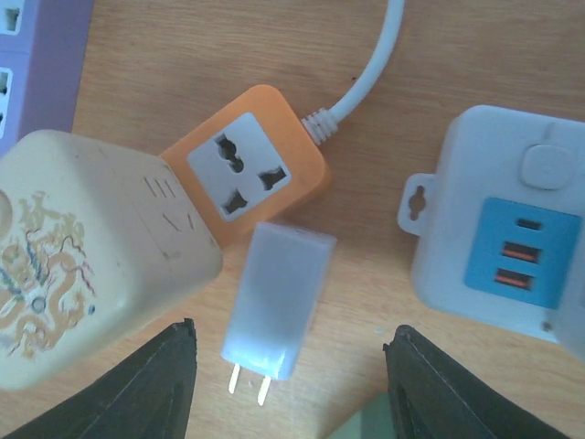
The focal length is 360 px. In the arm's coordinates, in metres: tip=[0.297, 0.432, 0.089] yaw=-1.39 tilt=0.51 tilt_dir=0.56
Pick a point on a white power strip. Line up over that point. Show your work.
White power strip: pixel (498, 223)
Going straight down, the gripper lands at: (310, 316)
Offset right in the image ~ 0.066 m
Offset up in the image ~ 0.033 m
Image right, in the arm's axes = (cos(yaw), sin(yaw)) = (cos(-1.39), sin(-1.39)) = (0.180, -0.984)
Image up, in the arm's axes = (-sin(yaw), cos(yaw)) = (0.984, 0.180)
Move = offset right * image right + offset up * image up = 0.066 * (0.180, -0.984) + 0.033 * (0.984, 0.180) = (0.044, -0.059) m
Goal = tip + move = (0.297, 0.432) + (0.044, -0.059) = (0.341, 0.373) m
Distance to move = sqrt(0.044**2 + (-0.059)**2) = 0.074 m
Lined up before moving (within 0.02 m)? 0.074 >= 0.02, so no
